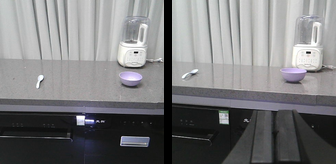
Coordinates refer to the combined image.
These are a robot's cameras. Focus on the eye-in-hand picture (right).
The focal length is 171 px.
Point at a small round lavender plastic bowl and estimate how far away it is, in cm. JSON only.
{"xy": [293, 74], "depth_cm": 81.2}
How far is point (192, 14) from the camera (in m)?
1.365
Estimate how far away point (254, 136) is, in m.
0.086
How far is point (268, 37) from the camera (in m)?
1.314
